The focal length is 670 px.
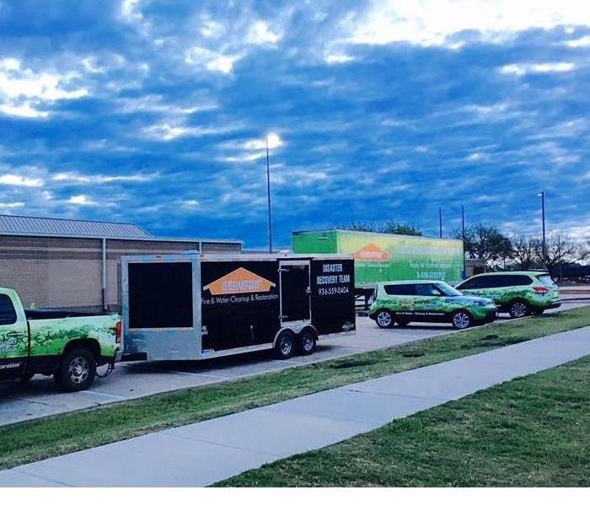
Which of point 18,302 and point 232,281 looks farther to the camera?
point 232,281

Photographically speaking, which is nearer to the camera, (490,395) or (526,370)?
(490,395)

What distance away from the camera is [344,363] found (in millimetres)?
13898

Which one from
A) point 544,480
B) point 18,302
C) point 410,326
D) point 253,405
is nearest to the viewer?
point 544,480

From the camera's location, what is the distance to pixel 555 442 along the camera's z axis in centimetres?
663

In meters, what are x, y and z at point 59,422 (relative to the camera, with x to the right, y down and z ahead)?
(-3.12, 2.24, 8.91)

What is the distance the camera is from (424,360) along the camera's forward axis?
12906mm

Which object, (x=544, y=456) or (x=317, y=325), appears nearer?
(x=544, y=456)

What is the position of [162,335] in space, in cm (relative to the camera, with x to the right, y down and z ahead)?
(-268, 166, 1361)

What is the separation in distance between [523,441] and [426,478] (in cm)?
163

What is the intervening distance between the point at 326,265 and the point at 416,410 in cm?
854

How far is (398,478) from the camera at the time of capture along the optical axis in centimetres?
554

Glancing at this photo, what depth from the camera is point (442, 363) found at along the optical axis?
12.3 m

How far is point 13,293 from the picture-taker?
10.5 m

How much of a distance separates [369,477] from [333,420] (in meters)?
2.13

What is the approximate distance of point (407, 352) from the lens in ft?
49.9

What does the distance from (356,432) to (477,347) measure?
28.5ft

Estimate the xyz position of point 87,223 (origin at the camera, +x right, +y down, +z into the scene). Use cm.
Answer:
(-1765, -247, 5716)

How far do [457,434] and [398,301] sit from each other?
1586 cm

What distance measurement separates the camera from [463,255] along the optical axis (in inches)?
1607

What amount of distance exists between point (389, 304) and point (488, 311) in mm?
3263

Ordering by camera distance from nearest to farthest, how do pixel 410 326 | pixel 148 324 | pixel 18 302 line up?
1. pixel 18 302
2. pixel 148 324
3. pixel 410 326

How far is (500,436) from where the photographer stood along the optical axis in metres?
6.89
